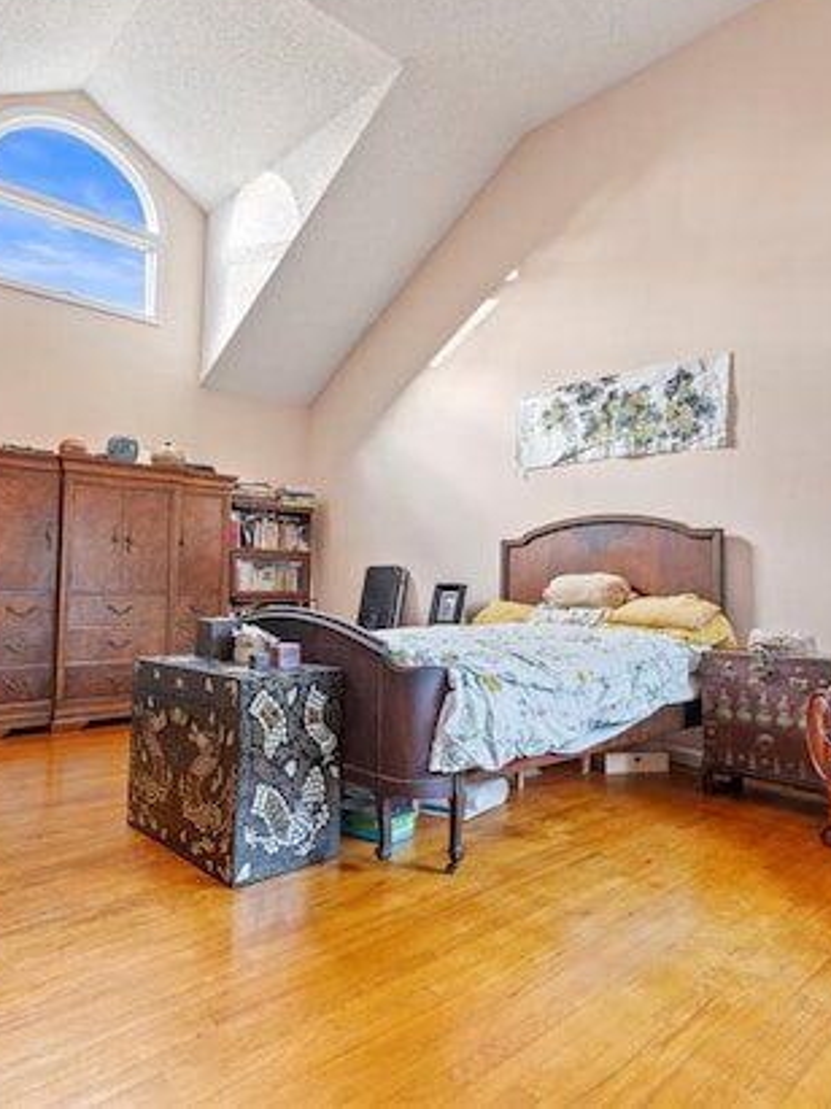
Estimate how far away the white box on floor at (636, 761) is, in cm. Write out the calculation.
Opposite edges: (602, 764), (670, 762)
Real size ≈ 33.9 cm
Size in the image = √((670 - 602)² + (764 - 762)²) = 68 px
Focal length ≈ 730 px
Depth = focal length × real size / size in the image = 730 × 33.9 / 68 = 363.9 cm
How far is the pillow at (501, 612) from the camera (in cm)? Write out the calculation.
Opposite edges: (471, 615), (534, 610)
Real size ≈ 37.3 cm
Size in the image = √((534 - 471)² + (615 - 610)²) = 63 px
Depth = focal length × real size / size in the image = 730 × 37.3 / 63 = 432.2 cm
